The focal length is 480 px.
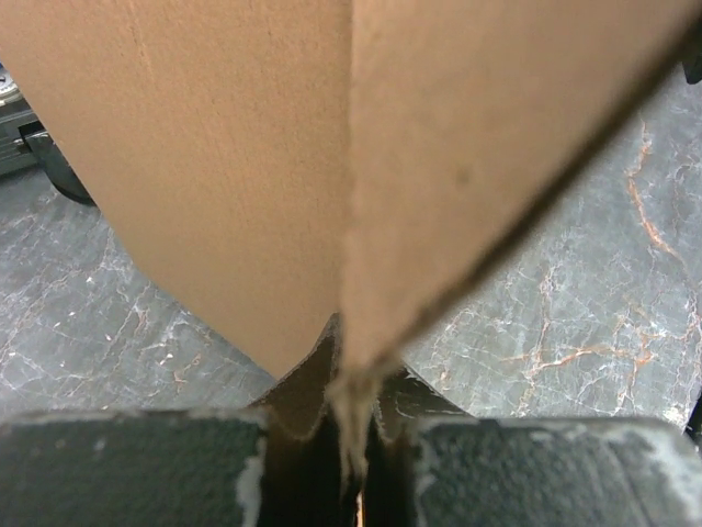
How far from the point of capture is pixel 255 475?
0.03 m

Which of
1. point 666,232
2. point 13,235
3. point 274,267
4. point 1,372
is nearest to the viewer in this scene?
point 274,267

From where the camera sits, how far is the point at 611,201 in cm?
38.5

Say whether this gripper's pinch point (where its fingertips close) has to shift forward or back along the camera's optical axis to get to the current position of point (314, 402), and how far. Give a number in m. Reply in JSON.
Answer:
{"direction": "back", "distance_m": 0.069}

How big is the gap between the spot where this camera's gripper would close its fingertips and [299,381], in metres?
0.06

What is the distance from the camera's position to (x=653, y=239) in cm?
36.9

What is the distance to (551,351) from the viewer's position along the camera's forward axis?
1.048 feet

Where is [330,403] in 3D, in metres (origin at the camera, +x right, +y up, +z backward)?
(-0.003, -0.024, -0.080)

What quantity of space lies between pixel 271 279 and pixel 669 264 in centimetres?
33.2

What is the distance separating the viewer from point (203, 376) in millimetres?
301

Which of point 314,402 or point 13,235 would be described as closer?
point 314,402

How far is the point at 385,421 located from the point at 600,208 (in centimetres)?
37.6

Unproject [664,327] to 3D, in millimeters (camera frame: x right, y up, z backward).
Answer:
(224, -46, -332)

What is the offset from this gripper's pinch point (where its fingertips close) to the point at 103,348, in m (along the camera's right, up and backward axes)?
(-0.160, -0.036, -0.158)

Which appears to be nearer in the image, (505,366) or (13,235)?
(505,366)

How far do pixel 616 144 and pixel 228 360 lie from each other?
375 mm

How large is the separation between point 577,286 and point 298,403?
1.045 feet

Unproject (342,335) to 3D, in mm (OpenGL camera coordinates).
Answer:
(-2, -18, -120)

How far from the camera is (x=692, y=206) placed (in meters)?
0.39

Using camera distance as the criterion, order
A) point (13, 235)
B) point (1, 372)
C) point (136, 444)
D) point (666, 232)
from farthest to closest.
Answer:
point (666, 232) → point (13, 235) → point (1, 372) → point (136, 444)

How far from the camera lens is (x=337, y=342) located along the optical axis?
0.377 feet

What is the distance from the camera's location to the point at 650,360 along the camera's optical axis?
0.32 metres

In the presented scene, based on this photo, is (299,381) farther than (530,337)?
No

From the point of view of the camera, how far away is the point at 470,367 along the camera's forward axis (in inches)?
12.29

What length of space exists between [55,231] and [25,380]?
0.361ft

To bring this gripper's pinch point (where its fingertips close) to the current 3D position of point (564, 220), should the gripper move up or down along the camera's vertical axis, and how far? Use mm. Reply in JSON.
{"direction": "up", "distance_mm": 54}

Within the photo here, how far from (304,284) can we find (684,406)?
29.3 centimetres
